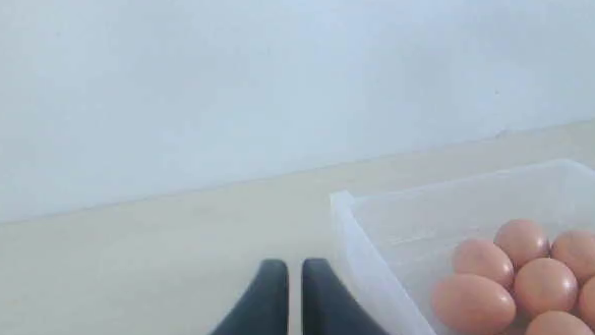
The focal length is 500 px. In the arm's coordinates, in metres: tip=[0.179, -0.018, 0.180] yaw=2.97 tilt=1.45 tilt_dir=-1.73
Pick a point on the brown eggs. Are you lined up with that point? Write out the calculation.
Brown eggs: at (474, 304)
Spot straight below the gripper: below the image
Gap right in the image: about 0.100 m
Gap up in the image: about 0.166 m
Image right, in the arm's axes = (cos(yaw), sin(yaw)) = (cos(2.97), sin(2.97)) = (-0.985, 0.171)
Image up, in the arm's axes = (-sin(yaw), cos(yaw)) = (-0.171, -0.985)
Move = gap right * image right + gap up * image up = 0.100 * (-0.985, 0.171) + 0.166 * (-0.171, -0.985) = (-0.127, -0.146) m
Goal = tip + move = (0.179, -0.018) + (-0.127, -0.146) = (0.052, -0.164) m
Distance to move = sqrt((-0.127)^2 + (-0.146)^2) = 0.194 m
Lined up (within 0.02 m)? 0.194 >= 0.02, so no
